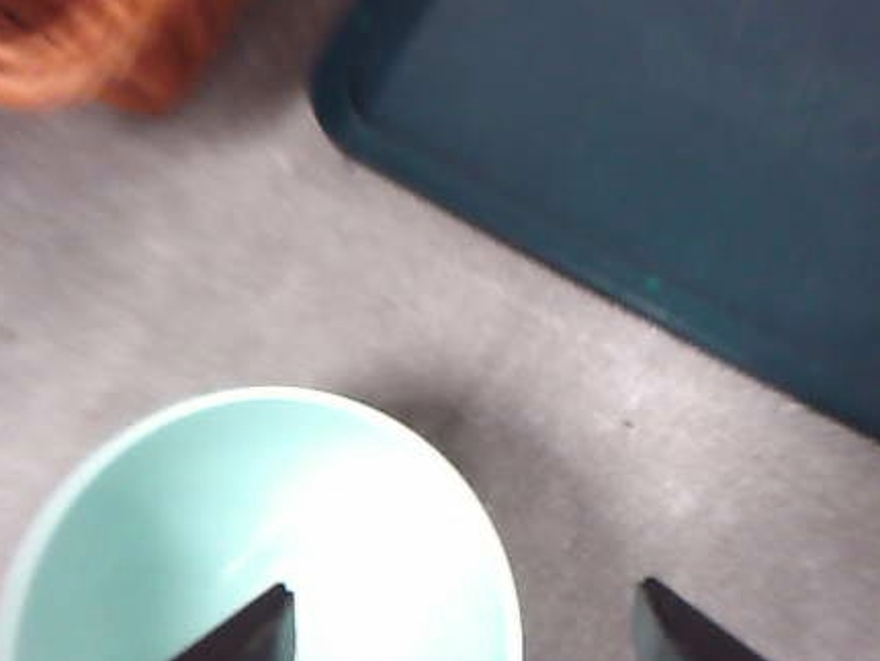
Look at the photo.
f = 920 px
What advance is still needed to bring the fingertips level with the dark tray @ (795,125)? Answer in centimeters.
It's 16.5cm.

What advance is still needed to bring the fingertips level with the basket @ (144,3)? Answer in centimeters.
It's 15.9cm.

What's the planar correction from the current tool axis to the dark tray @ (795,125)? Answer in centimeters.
The sideways and vertical offset from the gripper's axis to the dark tray @ (795,125) is 9.3cm right and 4.7cm up.

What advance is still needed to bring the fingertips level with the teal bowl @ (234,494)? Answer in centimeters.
It's 11.6cm.

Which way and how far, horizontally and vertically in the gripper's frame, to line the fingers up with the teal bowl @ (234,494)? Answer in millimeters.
It's 62mm left and 43mm down in the gripper's frame.

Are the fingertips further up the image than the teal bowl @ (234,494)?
No.

